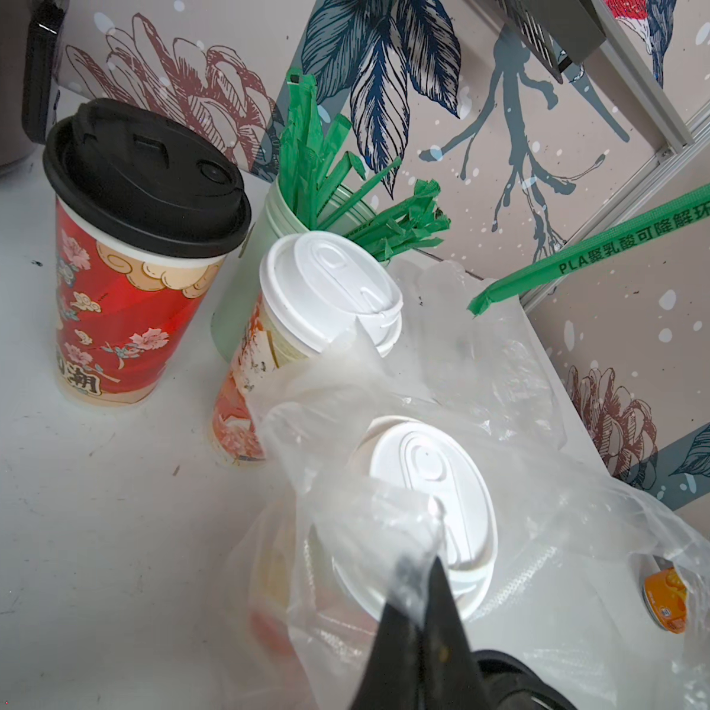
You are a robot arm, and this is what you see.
Prompt: Would the white lid remain out ahead of the end effector after it moves 2 in forward?
Response: yes

Prompt: From the jaws, how far left or right is the white lid?
Response: right by 0.3 in

